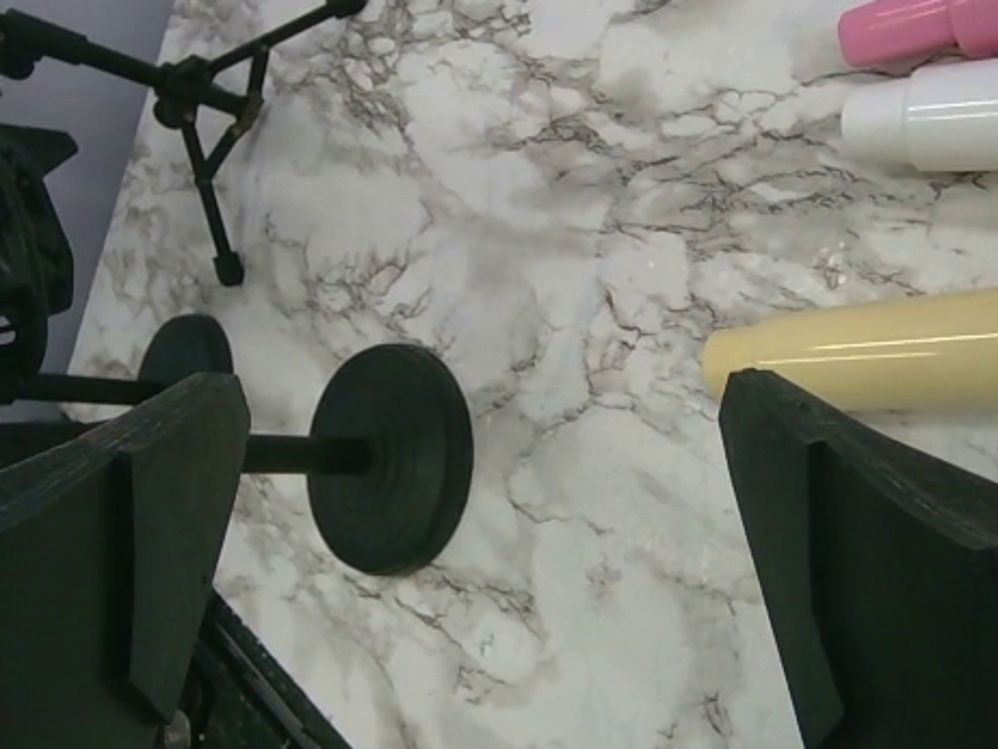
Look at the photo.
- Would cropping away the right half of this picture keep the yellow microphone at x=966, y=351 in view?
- No.
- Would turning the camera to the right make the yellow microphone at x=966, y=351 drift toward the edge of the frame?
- No.
